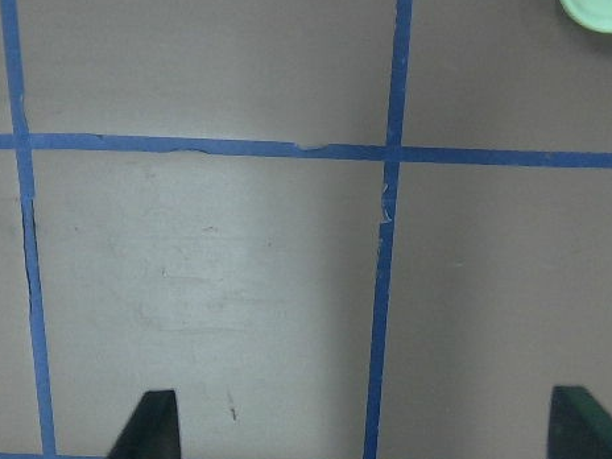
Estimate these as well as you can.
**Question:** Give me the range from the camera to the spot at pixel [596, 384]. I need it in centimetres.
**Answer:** Roughly 43.6 centimetres

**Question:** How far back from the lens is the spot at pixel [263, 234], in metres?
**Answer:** Roughly 0.412 metres

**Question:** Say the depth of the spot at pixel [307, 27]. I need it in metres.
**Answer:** Roughly 0.383 metres

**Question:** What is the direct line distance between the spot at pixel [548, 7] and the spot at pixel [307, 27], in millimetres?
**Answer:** Roughly 146 millimetres

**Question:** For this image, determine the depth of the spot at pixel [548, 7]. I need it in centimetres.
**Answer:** Roughly 37.8 centimetres

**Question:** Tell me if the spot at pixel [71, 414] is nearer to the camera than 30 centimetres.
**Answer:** No

